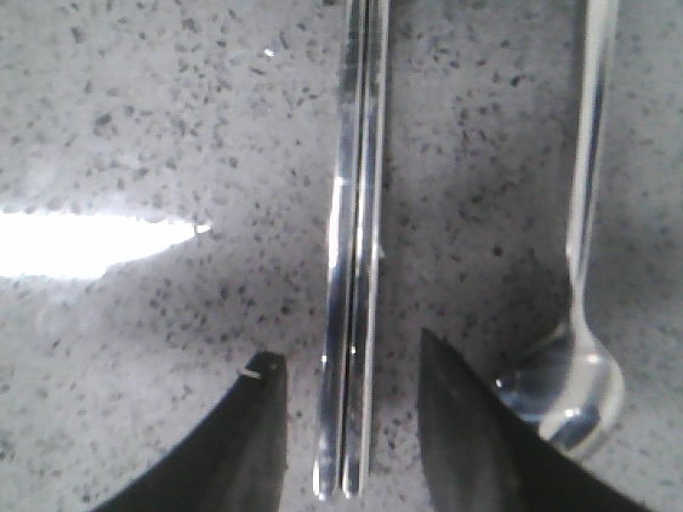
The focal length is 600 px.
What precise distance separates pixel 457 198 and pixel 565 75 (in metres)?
0.039

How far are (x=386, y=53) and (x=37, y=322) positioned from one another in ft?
0.342

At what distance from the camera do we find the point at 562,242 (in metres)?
0.152

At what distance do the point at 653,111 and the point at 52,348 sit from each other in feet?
0.516

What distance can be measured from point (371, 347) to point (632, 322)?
70 millimetres

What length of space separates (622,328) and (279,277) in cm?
9.1

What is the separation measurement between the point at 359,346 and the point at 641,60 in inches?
3.87

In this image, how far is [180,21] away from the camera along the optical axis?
13.2 cm

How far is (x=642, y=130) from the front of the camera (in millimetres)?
148

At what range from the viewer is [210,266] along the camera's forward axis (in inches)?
5.71

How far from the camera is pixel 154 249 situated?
0.143 metres

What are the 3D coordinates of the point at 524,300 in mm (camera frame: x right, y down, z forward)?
(47, 11, 155)

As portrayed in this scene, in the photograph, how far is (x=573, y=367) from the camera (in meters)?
0.160

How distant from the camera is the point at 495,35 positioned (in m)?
0.139

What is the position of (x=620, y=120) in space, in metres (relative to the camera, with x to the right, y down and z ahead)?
(0.069, -0.033, 0.147)

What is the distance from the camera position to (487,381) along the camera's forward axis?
0.159 m

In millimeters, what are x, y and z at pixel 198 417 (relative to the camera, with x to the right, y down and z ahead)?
(-36, 41, 153)

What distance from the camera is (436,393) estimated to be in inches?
3.91

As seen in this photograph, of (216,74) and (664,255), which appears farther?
(664,255)
